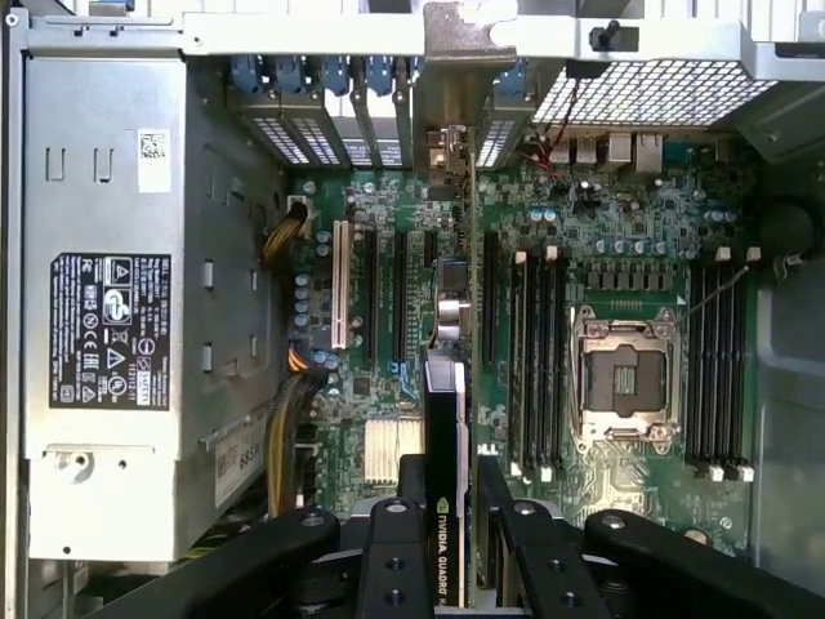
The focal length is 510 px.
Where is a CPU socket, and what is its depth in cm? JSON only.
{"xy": [625, 377], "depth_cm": 35.0}
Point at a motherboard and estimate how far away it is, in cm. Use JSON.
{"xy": [616, 290], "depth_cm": 34.9}
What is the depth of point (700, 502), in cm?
35.2
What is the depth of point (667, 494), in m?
0.352
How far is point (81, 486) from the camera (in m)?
0.212
